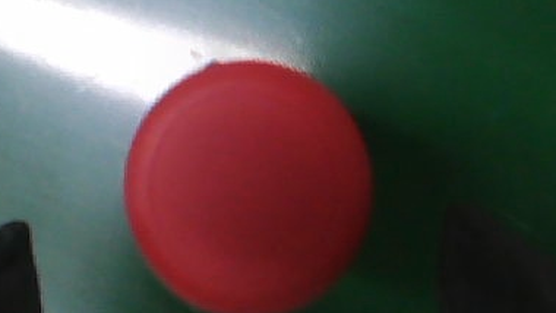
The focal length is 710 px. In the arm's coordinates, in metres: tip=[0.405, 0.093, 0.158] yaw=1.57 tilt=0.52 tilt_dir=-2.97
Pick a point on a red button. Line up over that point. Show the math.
Red button: at (250, 177)
Where the gripper would land: (245, 268)
Gap right in the image ≈ 0.001 m
Gap up in the image ≈ 0.015 m
Image right, in the arm's axes = (cos(yaw), sin(yaw)) = (cos(1.57), sin(1.57)) = (0.001, 1.000)
Image up, in the arm's axes = (-sin(yaw), cos(yaw)) = (-1.000, 0.001)
Move = gap right * image right + gap up * image up = 0.001 * (0.001, 1.000) + 0.015 * (-1.000, 0.001) = (-0.015, 0.001) m
Goal = tip + move = (0.405, 0.093) + (-0.015, 0.001) = (0.390, 0.094) m
Length of the move = sqrt((-0.015)^2 + 0.001^2) = 0.015 m
Lined up already (within 0.02 m)? 0.015 < 0.02, so yes
